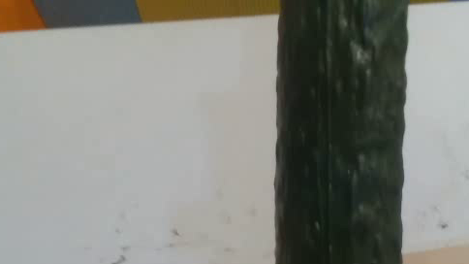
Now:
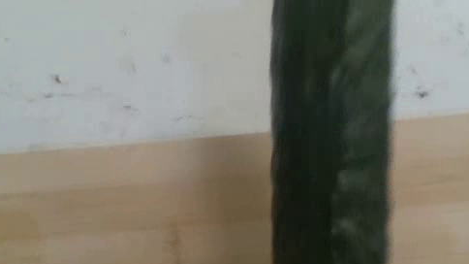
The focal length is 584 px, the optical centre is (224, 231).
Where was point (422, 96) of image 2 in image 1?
[443, 227]
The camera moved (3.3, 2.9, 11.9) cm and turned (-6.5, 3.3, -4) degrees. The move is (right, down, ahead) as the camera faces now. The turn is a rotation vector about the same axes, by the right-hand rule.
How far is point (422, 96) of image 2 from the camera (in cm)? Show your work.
In image 1: (443, 227)
Lens distortion: small
Without the rotation = (443, 227) rotated by (6.5, -3.3, 4) degrees = (409, 175)
Shift in y = 175 - 96 = 79 px
Pixels from centre = 175 - 231 = -56 px
Depth = (focal length × move down - pixels from centre × move ahead) / shift = (584 × 2.9 - (-56) × 11.9) / 79 = (1693.6 - (-666.4)) / 79 = 2360 / 79 = 29.9 cm
